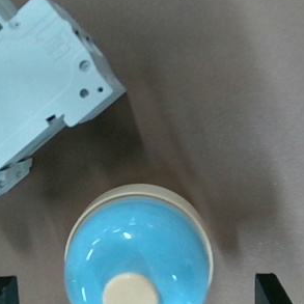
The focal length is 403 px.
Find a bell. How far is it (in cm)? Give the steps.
Location: (138, 265)
Edge pixels: (64, 265), (212, 265)
Span in pixels = 212 - 64 = 148 px
True span ≈ 5.8 cm
Distance = focal length × true span / span in pixels = 403 × 5.8 / 148 = 15.8 cm
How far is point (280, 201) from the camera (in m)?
0.176
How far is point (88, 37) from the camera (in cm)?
16.7
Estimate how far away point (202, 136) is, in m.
0.175
